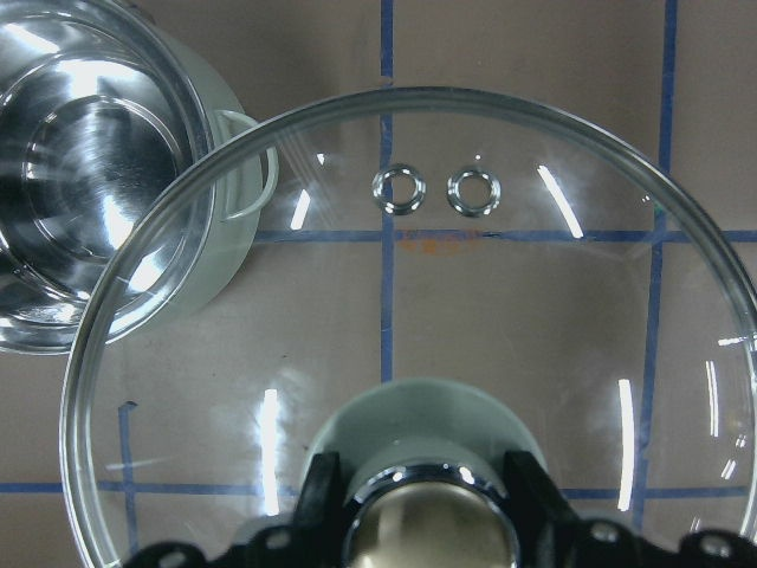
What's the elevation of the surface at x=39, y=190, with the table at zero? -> Approx. 4.9cm.
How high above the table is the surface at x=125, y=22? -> Approx. 12.4cm.
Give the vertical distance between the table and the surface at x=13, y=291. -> Approx. 9.1cm.
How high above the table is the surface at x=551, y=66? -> Approx. 0.0cm.
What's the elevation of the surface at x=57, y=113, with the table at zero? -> Approx. 4.9cm.
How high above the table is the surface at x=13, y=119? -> Approx. 5.9cm.
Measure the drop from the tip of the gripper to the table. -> Approx. 32.8cm.
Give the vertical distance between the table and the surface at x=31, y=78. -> Approx. 6.5cm.
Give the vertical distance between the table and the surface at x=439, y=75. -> Approx. 0.0cm.
